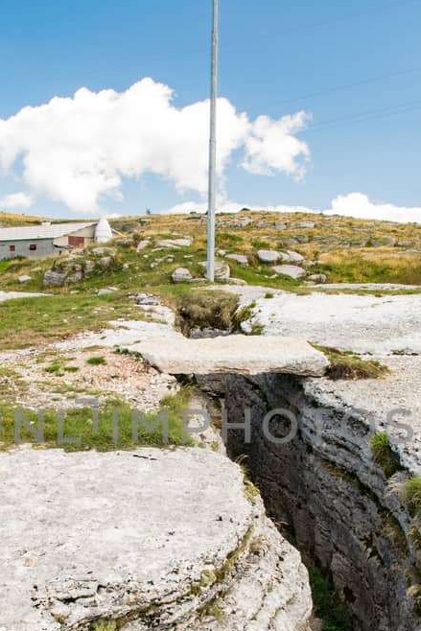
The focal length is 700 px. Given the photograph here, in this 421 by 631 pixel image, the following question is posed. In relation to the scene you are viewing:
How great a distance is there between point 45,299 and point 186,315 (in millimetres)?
6884

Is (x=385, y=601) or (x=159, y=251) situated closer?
(x=385, y=601)

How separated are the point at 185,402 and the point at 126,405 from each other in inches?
60.3

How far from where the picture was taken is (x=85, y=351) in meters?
17.3

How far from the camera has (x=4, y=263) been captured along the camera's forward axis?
6792cm

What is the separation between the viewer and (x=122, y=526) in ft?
25.4

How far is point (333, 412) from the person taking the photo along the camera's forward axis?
41.6 ft

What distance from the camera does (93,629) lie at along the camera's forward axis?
6.01 meters

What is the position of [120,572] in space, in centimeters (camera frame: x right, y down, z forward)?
(-90, 256, 666)

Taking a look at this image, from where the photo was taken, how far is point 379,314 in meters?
22.0

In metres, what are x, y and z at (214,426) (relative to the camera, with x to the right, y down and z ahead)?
(0.07, 2.27, 13.96)

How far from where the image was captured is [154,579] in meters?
6.62

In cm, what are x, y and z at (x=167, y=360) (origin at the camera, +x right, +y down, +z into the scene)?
(-99, 107, 1589)

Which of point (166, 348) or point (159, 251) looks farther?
point (159, 251)

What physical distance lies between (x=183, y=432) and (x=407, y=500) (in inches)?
163

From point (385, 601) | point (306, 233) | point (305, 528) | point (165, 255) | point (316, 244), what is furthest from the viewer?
point (306, 233)

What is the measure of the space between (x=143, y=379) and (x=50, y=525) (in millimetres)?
7332

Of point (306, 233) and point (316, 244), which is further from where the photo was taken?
point (306, 233)

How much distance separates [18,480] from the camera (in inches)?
360

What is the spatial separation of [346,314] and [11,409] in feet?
42.1

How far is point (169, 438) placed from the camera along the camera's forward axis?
1136 cm

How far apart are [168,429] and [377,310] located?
41.5 feet

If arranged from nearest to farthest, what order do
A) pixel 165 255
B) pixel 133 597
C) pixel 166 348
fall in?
pixel 133 597 < pixel 166 348 < pixel 165 255
